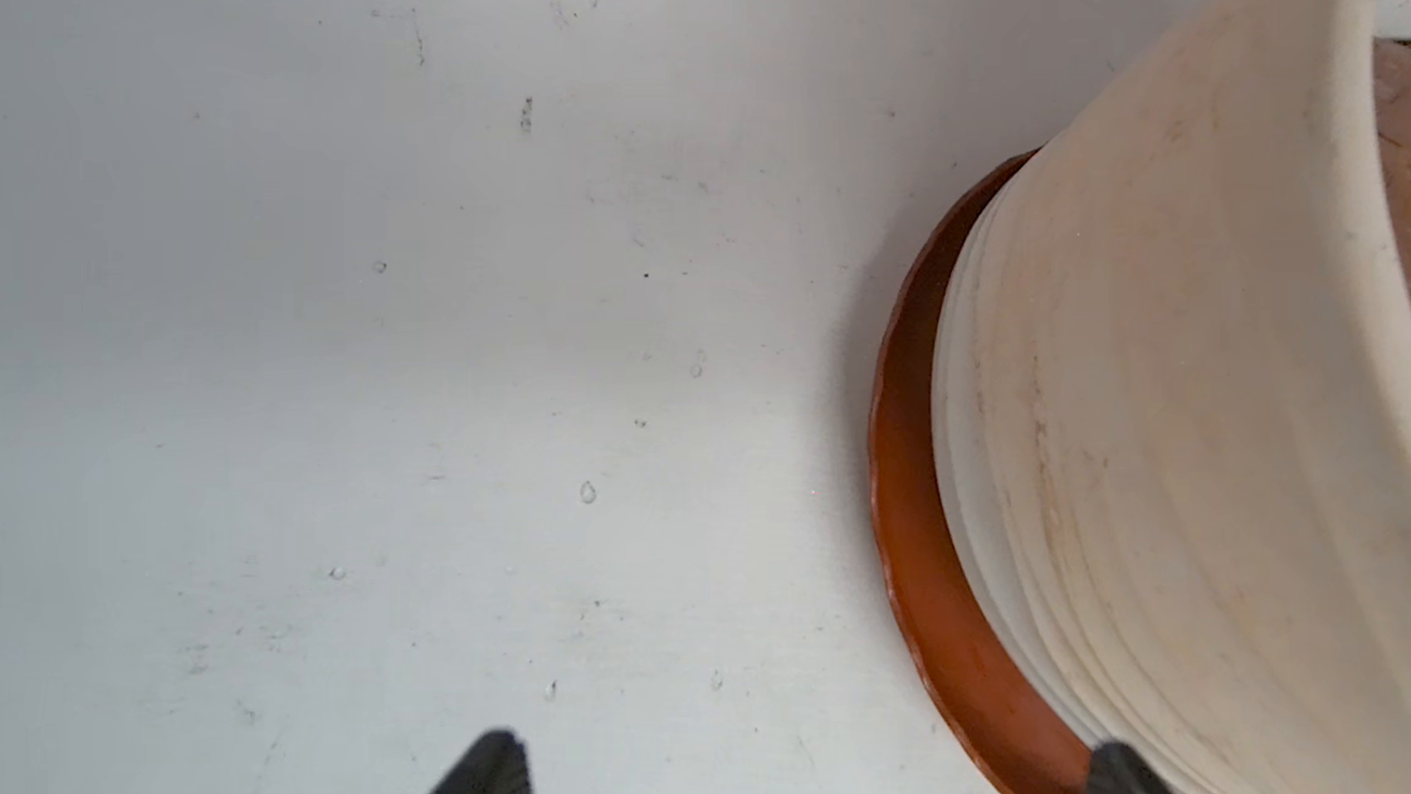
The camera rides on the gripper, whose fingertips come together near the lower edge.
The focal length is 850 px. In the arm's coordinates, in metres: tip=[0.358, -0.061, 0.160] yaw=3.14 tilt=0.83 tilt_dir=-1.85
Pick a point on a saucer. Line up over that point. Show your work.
Saucer: pixel (940, 602)
Spot straight below the gripper: (654, 670)
Error right in the image ~ 0.078 m
Error up in the image ~ 0.016 m
Image right, in the arm's axes = (cos(yaw), sin(yaw)) = (cos(3.14), sin(3.14)) = (-1.000, 0.002)
Image up, in the arm's axes = (-sin(yaw), cos(yaw)) = (-0.002, -1.000)
Move = error right * image right + error up * image up = 0.078 * (-1.000, 0.002) + 0.016 * (-0.002, -1.000) = (-0.078, -0.016) m
New position = tip + move = (0.358, -0.061) + (-0.078, -0.016) = (0.280, -0.077) m
Length of the move = sqrt((-0.078)**2 + (-0.016)**2) = 0.080 m
Lined up already (within 0.02 m)? 0.080 >= 0.02, so no
